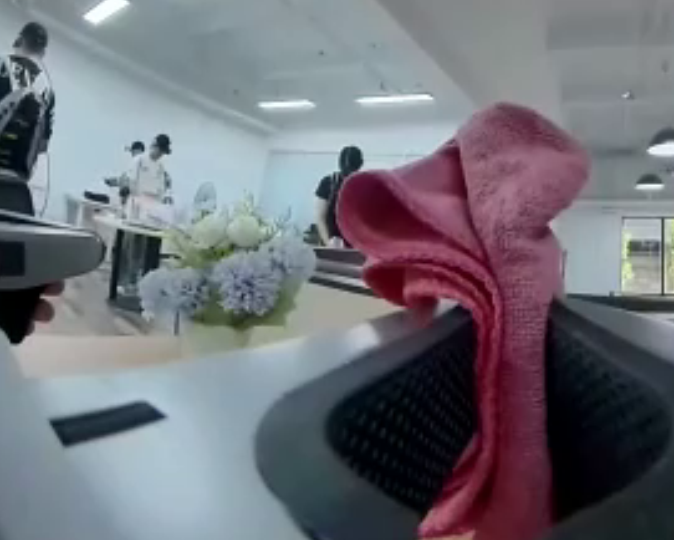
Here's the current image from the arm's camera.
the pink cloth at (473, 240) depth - 0.10 meters
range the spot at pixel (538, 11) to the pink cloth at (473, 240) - 3.97 meters
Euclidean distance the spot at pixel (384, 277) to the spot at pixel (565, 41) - 4.27 meters
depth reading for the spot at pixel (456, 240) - 0.10 meters
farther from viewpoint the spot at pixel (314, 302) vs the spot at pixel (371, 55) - the spot at pixel (371, 55)
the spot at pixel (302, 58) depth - 4.92 meters
